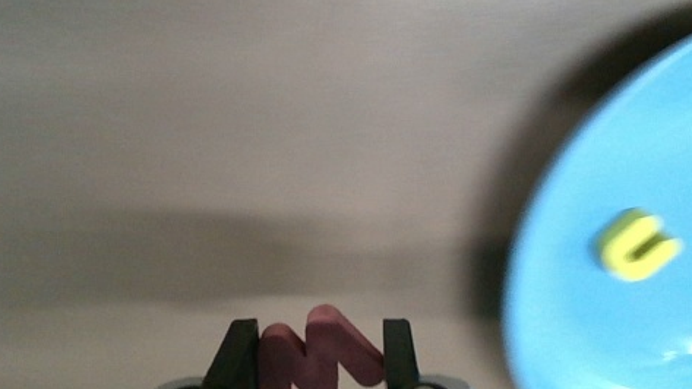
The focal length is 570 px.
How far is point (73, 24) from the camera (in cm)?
16.9
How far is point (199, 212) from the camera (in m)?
0.195
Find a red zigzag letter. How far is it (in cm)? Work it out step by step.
Pixel: (318, 361)
Edge pixels: (259, 380), (366, 338)
Span in pixels = sqrt((366 - 259)^2 + (380 - 338)^2) = 115 px
Physical span ≈ 3.0 cm
Depth = focal length * physical span / span in pixels = 570 * 3.0 / 115 = 14.9 cm
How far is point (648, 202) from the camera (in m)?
0.212
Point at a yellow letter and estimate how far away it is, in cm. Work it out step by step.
Pixel: (635, 244)
Edge pixels: (607, 271), (661, 224)
Span in pixels = sqrt((661 - 607)^2 + (271 - 224)^2) = 72 px
Physical span ≈ 2.8 cm
Depth = focal length * physical span / span in pixels = 570 * 2.8 / 72 = 22.2 cm
